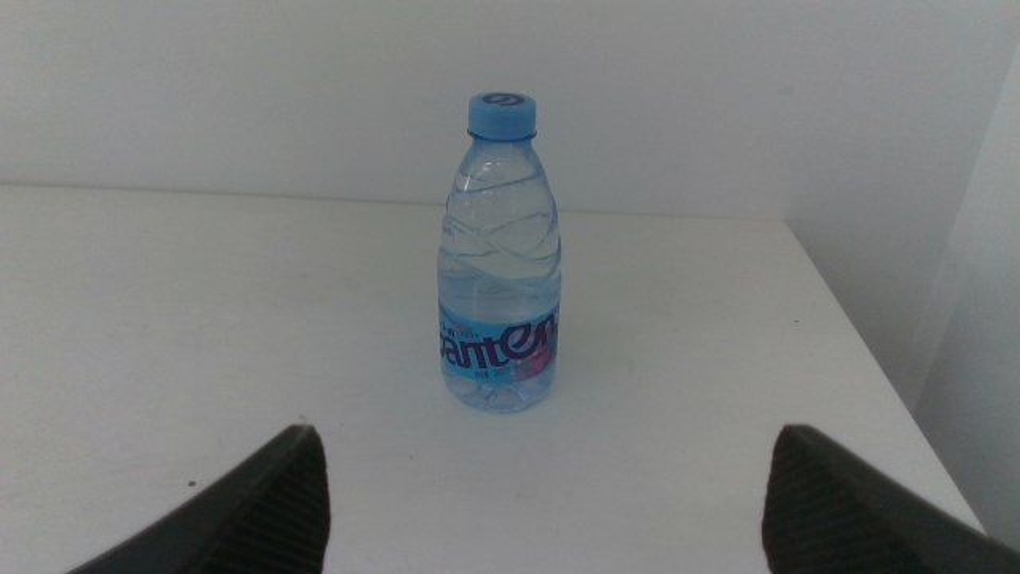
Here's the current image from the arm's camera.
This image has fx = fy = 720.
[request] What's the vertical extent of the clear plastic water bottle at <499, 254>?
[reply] 16.5 centimeters.
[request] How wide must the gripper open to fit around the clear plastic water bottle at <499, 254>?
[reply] 6.1 centimeters.
